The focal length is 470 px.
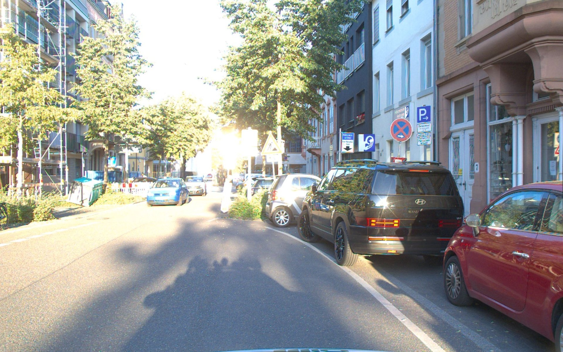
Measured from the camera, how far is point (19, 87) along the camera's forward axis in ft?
55.3

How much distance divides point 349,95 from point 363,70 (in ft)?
10.7

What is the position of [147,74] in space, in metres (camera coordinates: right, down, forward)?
(-8.27, -5.58, 28.15)

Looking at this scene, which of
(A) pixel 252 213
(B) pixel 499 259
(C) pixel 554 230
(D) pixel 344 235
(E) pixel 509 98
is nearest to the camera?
(C) pixel 554 230

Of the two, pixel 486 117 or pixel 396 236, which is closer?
pixel 396 236

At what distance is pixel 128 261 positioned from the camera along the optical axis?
8179 millimetres

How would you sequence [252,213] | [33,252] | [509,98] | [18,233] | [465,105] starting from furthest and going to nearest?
[252,213] → [465,105] → [18,233] → [509,98] → [33,252]

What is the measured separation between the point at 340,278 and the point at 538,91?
5.74m

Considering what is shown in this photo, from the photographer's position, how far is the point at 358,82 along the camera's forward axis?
26.6 meters

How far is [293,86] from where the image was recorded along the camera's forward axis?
17652 mm

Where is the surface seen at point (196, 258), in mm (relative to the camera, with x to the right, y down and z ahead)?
(-1640, 1475, 8621)

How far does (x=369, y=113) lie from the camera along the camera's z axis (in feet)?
80.9

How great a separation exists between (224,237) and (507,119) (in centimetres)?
786

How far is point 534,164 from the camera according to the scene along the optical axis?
35.8ft

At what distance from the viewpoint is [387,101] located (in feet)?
73.2

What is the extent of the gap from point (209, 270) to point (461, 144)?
1061 centimetres

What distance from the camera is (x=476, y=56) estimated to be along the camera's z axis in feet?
36.6

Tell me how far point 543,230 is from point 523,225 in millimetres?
551

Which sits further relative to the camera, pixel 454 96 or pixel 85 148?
pixel 85 148

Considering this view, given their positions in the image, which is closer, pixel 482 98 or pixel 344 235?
pixel 344 235

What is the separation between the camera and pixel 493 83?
1113cm

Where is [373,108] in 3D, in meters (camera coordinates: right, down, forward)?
(4.52, -3.20, 24.55)

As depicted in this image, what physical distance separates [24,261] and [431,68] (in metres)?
14.3
